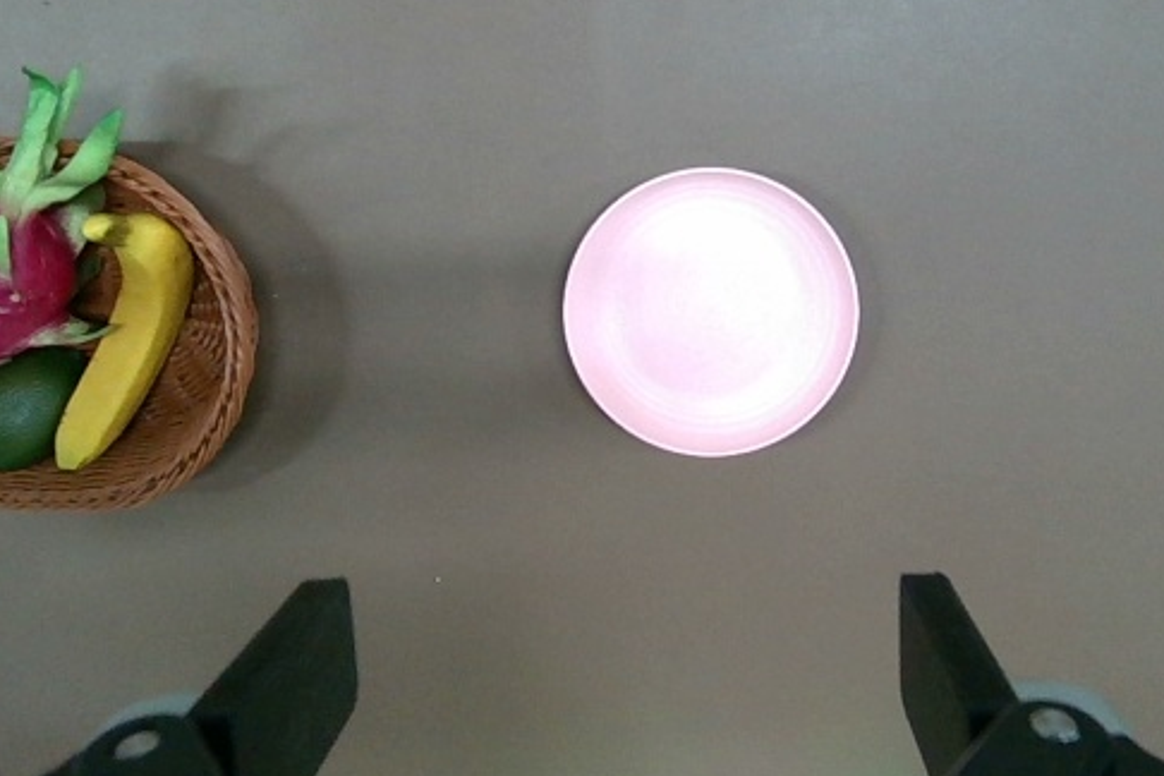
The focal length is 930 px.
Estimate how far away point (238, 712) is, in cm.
11.4
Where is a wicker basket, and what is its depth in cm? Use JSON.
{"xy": [185, 420], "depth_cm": 64.3}
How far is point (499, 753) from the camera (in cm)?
69.9
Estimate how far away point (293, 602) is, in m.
0.14
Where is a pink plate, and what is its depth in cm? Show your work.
Location: (712, 288)
Endpoints: (607, 208), (812, 413)
Size in pixels = √((812 − 607)² + (413 − 208)²) = 290 px
Physical size ≈ 19.4 cm
Depth = focal length × physical size / size in pixels = 930 × 19.4 / 290 = 62.2 cm
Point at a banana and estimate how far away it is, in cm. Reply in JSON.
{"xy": [152, 252], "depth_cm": 57.8}
